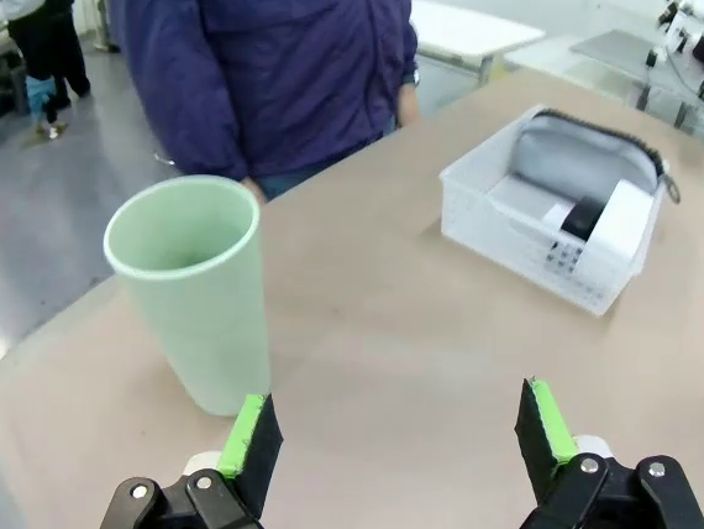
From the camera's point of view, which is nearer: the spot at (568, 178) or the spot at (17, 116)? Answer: the spot at (568, 178)
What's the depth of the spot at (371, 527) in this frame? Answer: 258 millimeters
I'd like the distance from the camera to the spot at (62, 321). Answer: 1622 millimeters
